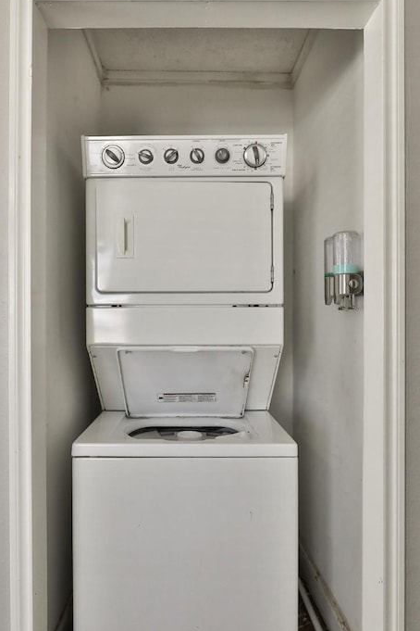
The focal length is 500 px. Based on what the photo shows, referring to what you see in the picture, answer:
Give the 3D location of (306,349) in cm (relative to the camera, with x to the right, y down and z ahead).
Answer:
(43, 16, 227)

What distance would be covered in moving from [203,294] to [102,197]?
501 millimetres

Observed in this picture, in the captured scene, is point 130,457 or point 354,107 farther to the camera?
point 354,107

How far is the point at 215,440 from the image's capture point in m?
1.49

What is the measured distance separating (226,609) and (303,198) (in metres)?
1.71

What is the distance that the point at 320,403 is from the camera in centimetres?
202

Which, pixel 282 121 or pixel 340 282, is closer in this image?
pixel 340 282

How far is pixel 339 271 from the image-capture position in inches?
62.4

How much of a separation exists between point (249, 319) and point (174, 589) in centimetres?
92

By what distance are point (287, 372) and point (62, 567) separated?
136 cm

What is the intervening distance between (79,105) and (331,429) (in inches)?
63.7

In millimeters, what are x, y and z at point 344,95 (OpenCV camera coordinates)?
(455, -738, 1799)

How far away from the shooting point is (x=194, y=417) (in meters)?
1.98

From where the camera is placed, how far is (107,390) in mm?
1964

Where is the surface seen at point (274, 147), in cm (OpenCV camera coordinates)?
(23, -59, 185)

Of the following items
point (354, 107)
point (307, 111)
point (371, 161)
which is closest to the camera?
point (371, 161)

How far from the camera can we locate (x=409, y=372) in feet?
4.31

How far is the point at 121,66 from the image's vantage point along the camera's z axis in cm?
242

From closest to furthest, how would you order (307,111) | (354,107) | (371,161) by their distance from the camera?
(371,161) < (354,107) < (307,111)

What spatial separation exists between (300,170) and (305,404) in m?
1.08

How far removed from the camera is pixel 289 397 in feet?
8.21

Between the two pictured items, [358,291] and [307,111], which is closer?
[358,291]

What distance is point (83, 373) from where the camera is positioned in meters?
2.08
